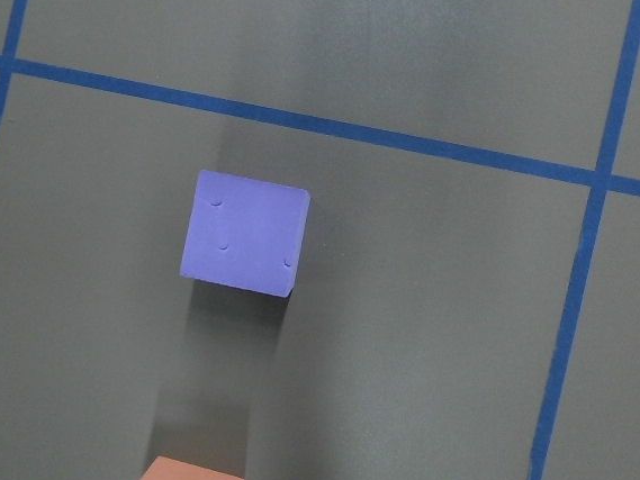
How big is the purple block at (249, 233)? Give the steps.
Real size ≈ 6.3 cm
Edges: (189, 222), (300, 244)
Size in the image = √((300 - 189)² + (244 - 222)²) = 113 px
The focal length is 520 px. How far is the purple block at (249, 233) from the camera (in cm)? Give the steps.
Distance from the camera = focal length × real size / size in the image = 520 × 6.3 / 113 = 29.0 cm
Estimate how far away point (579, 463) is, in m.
0.324
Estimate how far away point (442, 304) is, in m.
0.333
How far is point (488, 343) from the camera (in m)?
0.330
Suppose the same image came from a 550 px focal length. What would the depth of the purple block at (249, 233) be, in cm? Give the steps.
Distance from the camera = focal length × real size / size in the image = 550 × 6.3 / 113 = 30.7 cm
